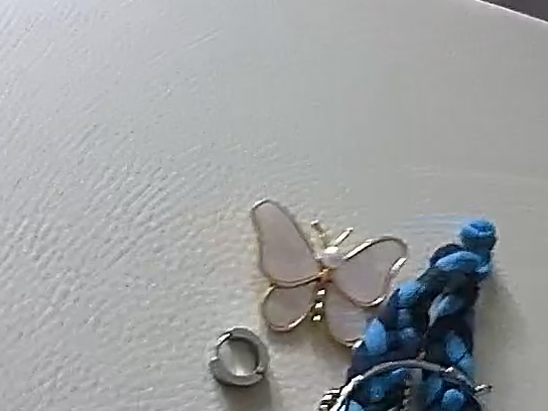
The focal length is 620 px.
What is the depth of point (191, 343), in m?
0.13
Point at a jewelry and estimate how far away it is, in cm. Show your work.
Position in the image: (317, 281)
Edges: (258, 261), (382, 298)
Apparent span = √((382 - 258)² + (298 - 261)²) = 129 px
Real span ≈ 3.2 cm
Depth = focal length × real span / apparent span = 620 × 3.2 / 129 = 15.4 cm
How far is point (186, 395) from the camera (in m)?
0.13
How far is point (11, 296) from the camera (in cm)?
12.1
